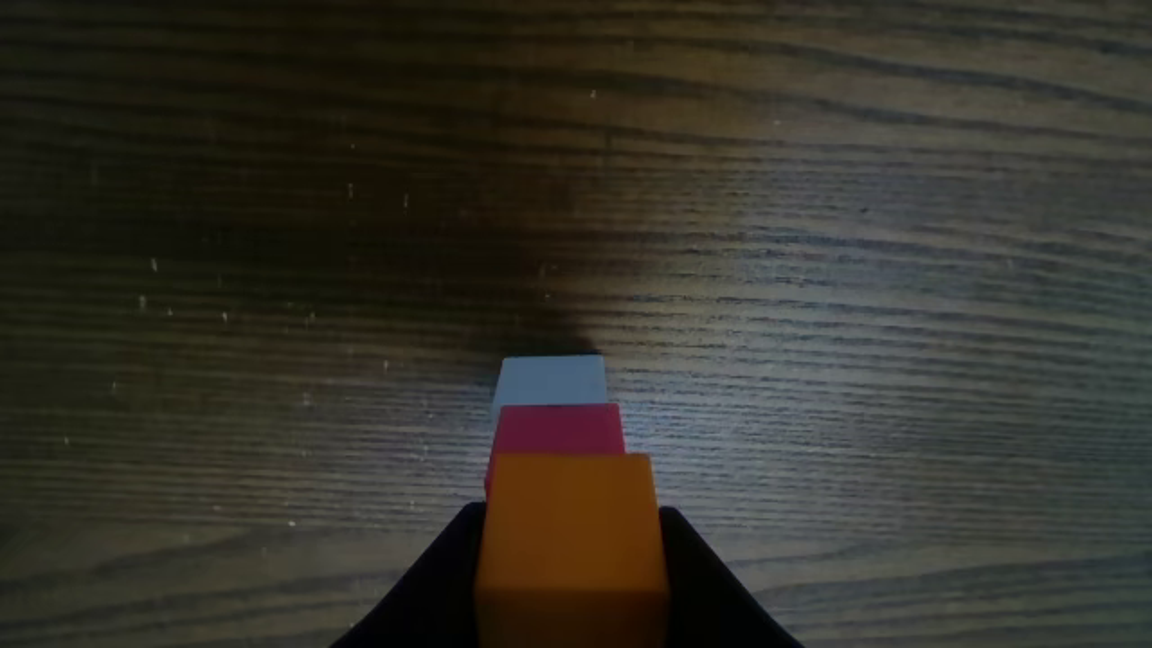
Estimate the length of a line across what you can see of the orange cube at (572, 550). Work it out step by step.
Physical size ≈ 2.5 cm
Edge pixels: (481, 550), (661, 550)
Size in pixels = 661 − 481 = 180 px
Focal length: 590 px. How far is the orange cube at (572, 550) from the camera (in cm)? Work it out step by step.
Depth = focal length × physical size / size in pixels = 590 × 2.5 / 180 = 8.2 cm
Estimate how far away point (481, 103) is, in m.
0.130
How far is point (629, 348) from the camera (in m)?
0.150
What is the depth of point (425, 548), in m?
0.080
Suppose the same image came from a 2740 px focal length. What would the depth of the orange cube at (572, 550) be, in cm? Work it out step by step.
Depth = focal length × physical size / size in pixels = 2740 × 2.5 / 180 = 38.1 cm
